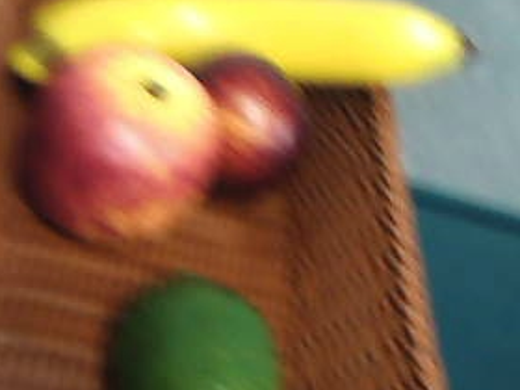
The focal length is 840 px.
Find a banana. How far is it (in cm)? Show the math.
Pixel: (327, 38)
Endpoints: (32, 32), (463, 35)
Apparent size = √((463 - 32)² + (35 - 32)²) = 431 px
Actual size ≈ 18.4 cm
Distance from the camera = focal length × actual size / apparent size = 840 × 18.4 / 431 = 35.9 cm
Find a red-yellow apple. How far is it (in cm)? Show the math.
Pixel: (121, 158)
Endpoints: (122, 47), (122, 236)
Apparent size = 236 - 47 = 189 px
Actual size ≈ 6.9 cm
Distance from the camera = focal length × actual size / apparent size = 840 × 6.9 / 189 = 30.7 cm
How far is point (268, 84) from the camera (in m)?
0.348
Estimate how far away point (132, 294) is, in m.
0.341
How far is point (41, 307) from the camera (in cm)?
31.7
